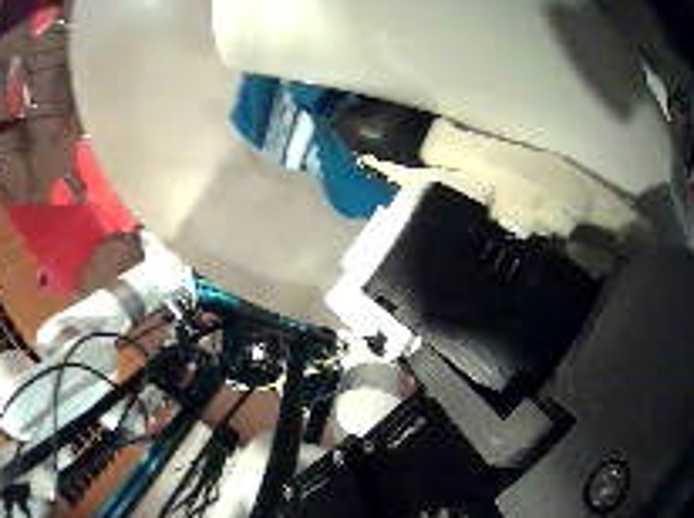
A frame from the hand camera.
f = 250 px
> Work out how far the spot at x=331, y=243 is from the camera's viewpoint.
313 mm or so.
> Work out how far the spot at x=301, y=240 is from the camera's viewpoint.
318 mm or so.
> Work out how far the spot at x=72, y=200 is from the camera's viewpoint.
765 mm or so.
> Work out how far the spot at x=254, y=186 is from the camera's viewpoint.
296 mm or so.
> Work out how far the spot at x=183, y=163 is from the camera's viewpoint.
294 mm or so.
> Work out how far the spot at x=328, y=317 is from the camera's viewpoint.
363 mm or so.
